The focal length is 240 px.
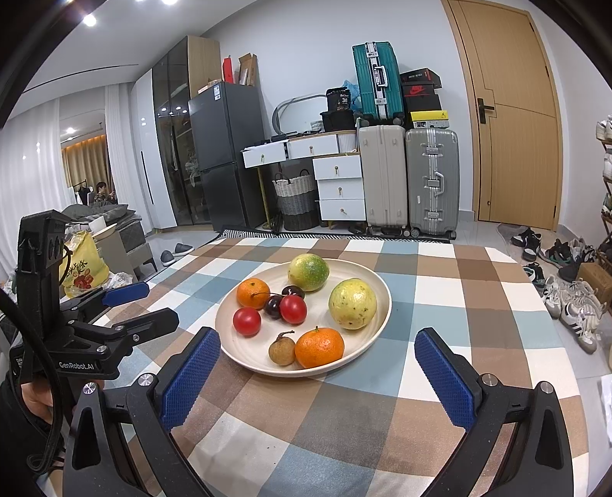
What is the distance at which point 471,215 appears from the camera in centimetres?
160.6

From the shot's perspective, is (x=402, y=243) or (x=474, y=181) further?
(x=474, y=181)

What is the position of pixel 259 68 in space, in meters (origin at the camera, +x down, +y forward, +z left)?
(-1.807, 1.830, 0.483)

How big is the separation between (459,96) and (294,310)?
6.624 feet

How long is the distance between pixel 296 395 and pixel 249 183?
6.567ft

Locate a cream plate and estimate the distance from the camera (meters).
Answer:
(244, 352), 0.219 meters

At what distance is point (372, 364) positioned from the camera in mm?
187

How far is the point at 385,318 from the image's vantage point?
0.200 m

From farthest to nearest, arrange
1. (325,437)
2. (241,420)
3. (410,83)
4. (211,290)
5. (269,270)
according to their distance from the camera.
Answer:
(410,83)
(211,290)
(269,270)
(241,420)
(325,437)

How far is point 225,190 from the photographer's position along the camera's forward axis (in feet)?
6.672

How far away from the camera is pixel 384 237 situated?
1.549 metres

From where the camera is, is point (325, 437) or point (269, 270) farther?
point (269, 270)

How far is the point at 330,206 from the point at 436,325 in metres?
1.547

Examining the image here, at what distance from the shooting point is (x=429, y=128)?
119.2cm

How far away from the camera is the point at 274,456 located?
0.118m

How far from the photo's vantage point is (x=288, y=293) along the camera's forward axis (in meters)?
0.271

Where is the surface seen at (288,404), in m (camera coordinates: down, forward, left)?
(0.126, 0.162, 0.016)

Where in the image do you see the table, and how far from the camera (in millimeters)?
(460,306), 227 millimeters

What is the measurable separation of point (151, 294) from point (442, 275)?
0.498 m
